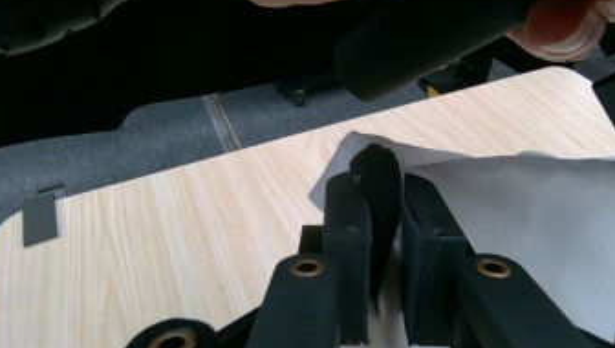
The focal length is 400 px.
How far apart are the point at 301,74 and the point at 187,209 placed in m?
1.265

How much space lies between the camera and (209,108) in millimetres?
1473

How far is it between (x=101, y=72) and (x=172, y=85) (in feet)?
0.689

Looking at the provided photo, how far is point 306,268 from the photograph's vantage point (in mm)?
70

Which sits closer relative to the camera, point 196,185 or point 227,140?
point 196,185

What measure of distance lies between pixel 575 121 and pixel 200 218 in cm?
37.5

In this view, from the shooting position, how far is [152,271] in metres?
0.274

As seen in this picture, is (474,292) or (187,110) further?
(187,110)

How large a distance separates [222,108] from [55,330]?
1.277 meters

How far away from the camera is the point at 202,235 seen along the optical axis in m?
0.295

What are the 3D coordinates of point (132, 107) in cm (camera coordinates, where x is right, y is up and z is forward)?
(-58.7, 22.6, 139.1)

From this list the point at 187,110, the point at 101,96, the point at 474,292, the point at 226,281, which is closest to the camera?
the point at 474,292

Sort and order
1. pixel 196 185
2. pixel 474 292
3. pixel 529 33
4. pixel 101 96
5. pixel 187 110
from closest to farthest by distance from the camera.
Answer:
1. pixel 474 292
2. pixel 529 33
3. pixel 196 185
4. pixel 101 96
5. pixel 187 110

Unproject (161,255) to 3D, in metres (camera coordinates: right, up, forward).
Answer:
(-0.100, -0.057, 0.283)

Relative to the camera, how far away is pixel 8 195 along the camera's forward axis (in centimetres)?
125.2

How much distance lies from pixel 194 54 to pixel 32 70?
452 mm

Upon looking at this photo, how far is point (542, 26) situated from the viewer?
0.094 meters

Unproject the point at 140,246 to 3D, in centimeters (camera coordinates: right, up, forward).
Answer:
(-11.7, -5.1, 28.9)

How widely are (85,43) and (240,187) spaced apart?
1.111 m

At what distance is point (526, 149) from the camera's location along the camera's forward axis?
358mm

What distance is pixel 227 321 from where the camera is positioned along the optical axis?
0.248 metres

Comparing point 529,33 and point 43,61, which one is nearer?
point 529,33

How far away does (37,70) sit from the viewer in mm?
1205
